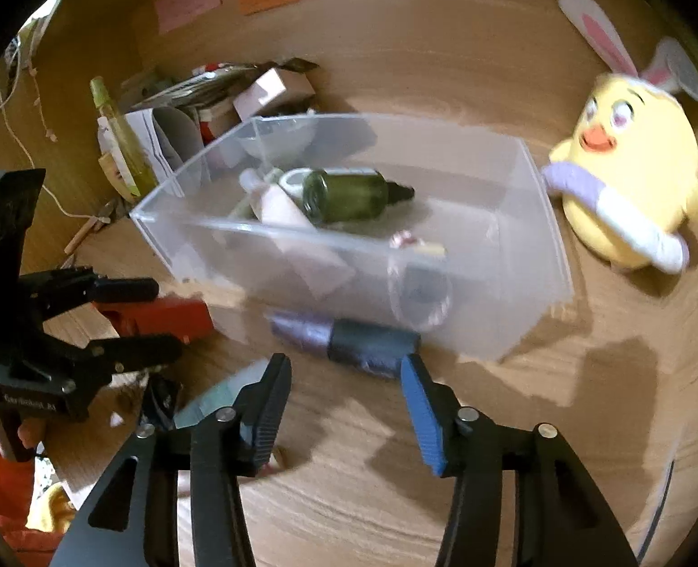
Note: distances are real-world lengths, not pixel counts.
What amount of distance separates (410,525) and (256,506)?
0.079m

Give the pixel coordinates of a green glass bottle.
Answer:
(344,196)

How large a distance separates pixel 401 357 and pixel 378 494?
0.235ft

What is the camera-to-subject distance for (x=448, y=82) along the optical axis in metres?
0.237

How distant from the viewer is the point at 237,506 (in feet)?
0.140

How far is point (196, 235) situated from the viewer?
0.143 metres

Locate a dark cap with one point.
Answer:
(344,338)

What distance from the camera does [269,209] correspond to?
21.7 centimetres

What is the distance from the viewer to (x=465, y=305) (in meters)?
0.113

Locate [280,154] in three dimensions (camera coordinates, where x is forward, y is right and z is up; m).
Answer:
(0.265, -0.072, 0.137)

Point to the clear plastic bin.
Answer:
(529, 281)

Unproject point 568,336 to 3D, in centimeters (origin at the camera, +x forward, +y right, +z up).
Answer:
(14.5, 15.1, -3.5)

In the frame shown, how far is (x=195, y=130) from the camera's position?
0.867ft

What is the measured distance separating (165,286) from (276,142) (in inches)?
7.00

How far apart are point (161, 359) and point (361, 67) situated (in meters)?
0.346

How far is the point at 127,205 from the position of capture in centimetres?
32.1

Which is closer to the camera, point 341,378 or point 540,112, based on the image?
point 341,378

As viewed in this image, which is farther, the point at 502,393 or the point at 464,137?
the point at 464,137

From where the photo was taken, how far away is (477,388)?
13.6 centimetres

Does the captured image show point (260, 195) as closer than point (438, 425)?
No
